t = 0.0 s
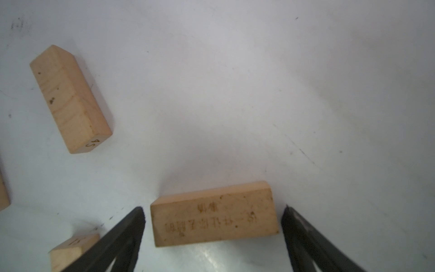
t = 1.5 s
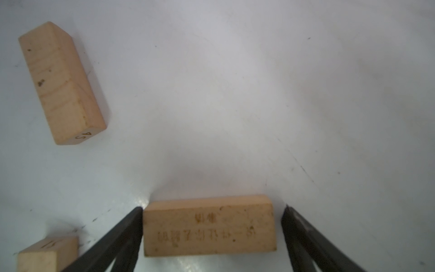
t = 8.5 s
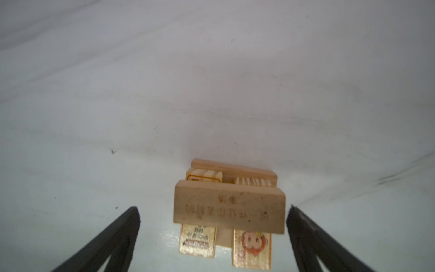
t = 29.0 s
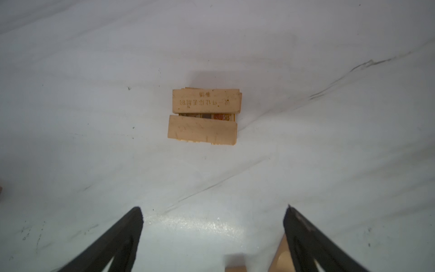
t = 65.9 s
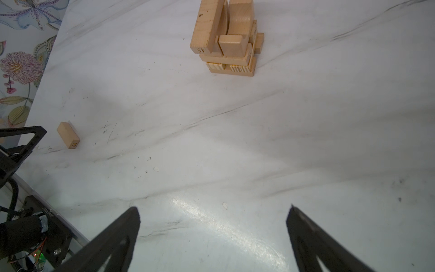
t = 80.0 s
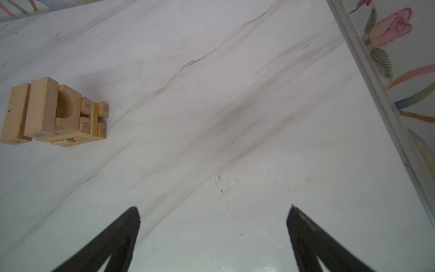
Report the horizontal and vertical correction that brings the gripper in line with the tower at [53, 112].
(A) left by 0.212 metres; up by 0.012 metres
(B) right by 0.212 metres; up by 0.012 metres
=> A
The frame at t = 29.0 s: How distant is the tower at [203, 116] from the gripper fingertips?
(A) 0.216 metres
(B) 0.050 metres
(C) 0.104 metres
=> C
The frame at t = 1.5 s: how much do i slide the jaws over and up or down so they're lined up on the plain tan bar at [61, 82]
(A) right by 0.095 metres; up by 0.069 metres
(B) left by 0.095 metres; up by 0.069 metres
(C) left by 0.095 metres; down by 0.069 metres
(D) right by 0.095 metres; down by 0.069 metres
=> B
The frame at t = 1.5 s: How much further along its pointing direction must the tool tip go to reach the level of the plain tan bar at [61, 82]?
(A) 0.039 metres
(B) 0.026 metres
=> A
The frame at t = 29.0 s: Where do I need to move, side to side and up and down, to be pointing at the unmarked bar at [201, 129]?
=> left by 0.010 metres; up by 0.011 metres
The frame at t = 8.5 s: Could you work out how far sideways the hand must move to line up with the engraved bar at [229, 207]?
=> right by 0.013 metres
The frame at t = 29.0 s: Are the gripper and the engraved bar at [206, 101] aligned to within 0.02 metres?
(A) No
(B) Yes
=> A
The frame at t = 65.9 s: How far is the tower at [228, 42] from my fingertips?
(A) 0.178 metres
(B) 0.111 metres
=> A
